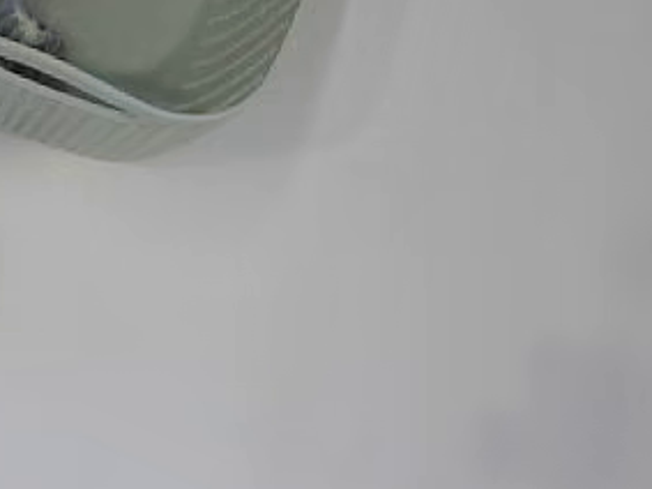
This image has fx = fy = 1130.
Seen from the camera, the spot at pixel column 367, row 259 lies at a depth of 48.1 centimetres.
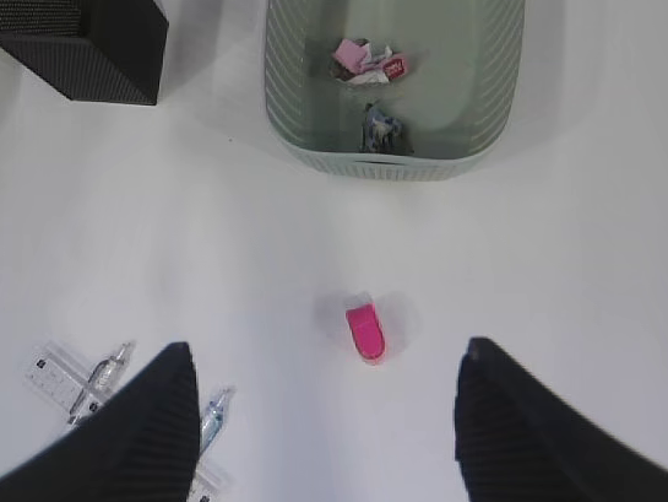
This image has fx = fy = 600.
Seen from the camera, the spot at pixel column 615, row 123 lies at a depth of 43.0 centimetres.
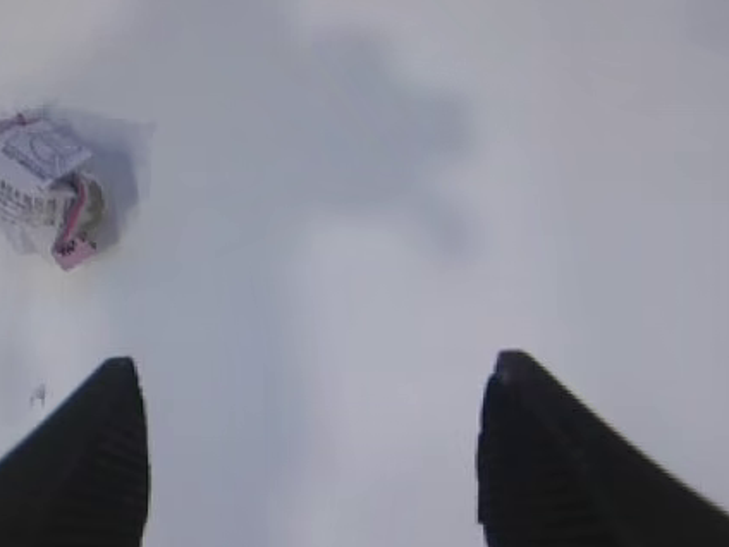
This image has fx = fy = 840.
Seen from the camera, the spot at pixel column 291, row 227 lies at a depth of 30.3 centimetres.
